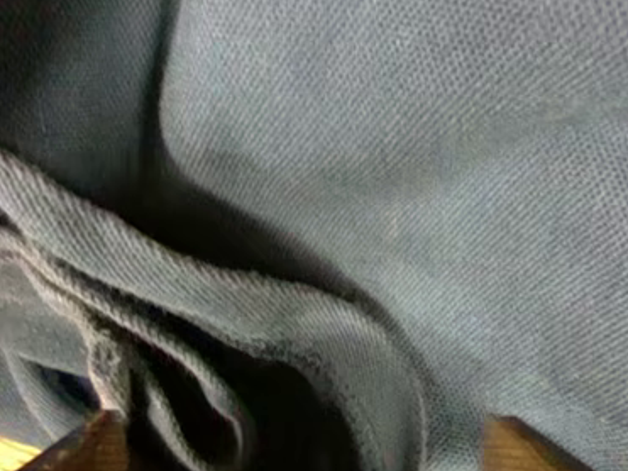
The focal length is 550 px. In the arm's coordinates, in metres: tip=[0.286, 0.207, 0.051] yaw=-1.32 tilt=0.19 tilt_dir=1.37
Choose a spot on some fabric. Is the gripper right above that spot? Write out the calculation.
Fabric: at (349, 190)
Spot straight below the gripper: (337, 357)
Offset right in the picture ≈ 0.001 m
Offset up in the picture ≈ 0.038 m
Picture right, in the arm's axes = (cos(yaw), sin(yaw)) = (cos(-1.32), sin(-1.32)) = (0.248, -0.969)
Picture up, in the arm's axes = (-sin(yaw), cos(yaw)) = (0.969, 0.248)
Move = offset right · picture right + offset up · picture up = 0.001 · (0.248, -0.969) + 0.038 · (0.969, 0.248) = (0.037, 0.008) m
New position = tip + move = (0.286, 0.207) + (0.037, 0.008) = (0.323, 0.215) m
Distance to move = √(0.037² + 0.008²) = 0.038 m
Lined up (within 0.02 m)? 0.038 ≥ 0.02, so no
